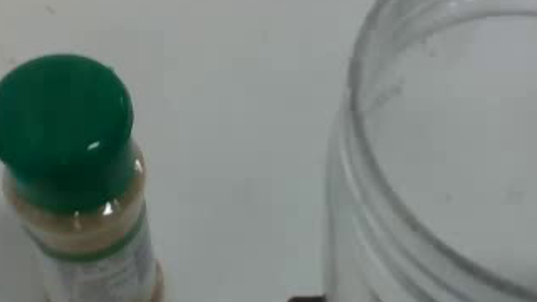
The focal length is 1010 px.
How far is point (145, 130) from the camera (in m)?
0.379
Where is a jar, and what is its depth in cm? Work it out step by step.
Position in the image: (61, 113)
Opposite edges: (17, 213), (144, 186)
Span in pixels = sqrt((144 - 17)^2 + (213 - 186)^2) = 130 px
Real span: about 3.4 cm
Distance from the camera = focal length * real span / span in pixels = 1010 * 3.4 / 130 = 26.4 cm
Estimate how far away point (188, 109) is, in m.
0.385
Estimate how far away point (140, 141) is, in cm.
37.6
